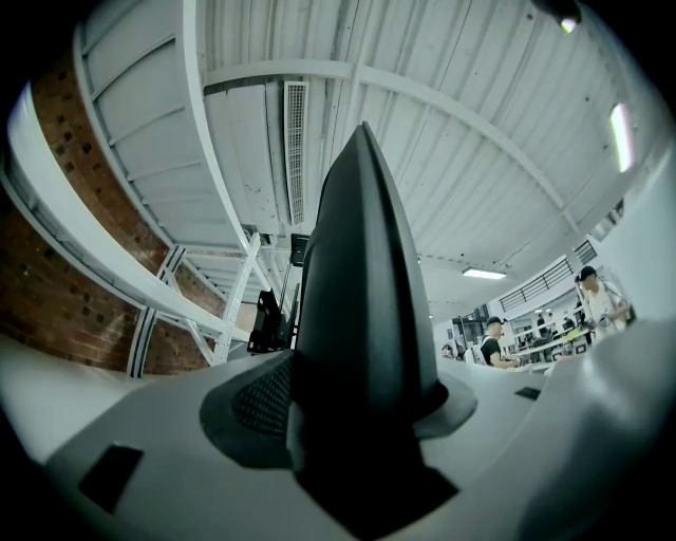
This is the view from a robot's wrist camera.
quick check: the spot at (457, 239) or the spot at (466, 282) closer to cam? spot at (457, 239)
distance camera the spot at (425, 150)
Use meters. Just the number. 1.15
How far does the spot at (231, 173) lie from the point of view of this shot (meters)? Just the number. 1.07
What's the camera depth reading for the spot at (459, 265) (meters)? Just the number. 2.54
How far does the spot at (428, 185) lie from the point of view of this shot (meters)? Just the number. 1.45
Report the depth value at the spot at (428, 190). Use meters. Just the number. 1.51
